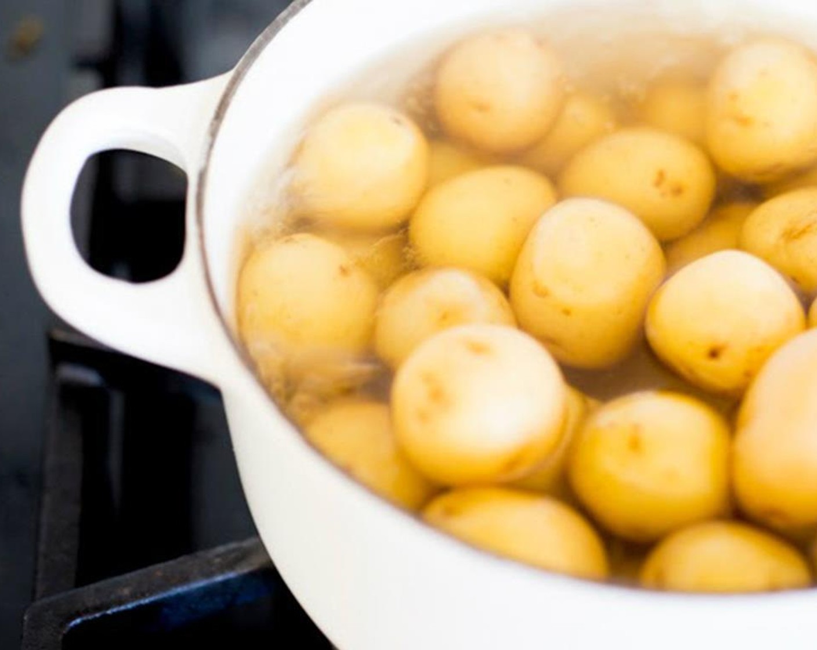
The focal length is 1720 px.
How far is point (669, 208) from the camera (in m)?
0.493
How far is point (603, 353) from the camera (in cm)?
46.1
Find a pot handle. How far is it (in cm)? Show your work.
Position in the image: (90, 293)
Endpoints: (105, 91), (144, 359)
Size in pixels = sqrt((144 - 105)^2 + (359 - 91)^2) = 271 px
Real size ≈ 6.7 cm
Depth = focal length * real size / size in pixels = 1720 * 6.7 / 271 = 42.5 cm
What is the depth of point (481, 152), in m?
0.522
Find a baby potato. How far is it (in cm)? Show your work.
Position in the image: (521, 528)
Endpoints: (432, 502), (606, 558)
Size in pixels = sqrt((606 - 432)^2 + (558 - 502)^2) = 183 px
Real size ≈ 4.4 cm
Depth = focal length * real size / size in pixels = 1720 * 4.4 / 183 = 41.4 cm
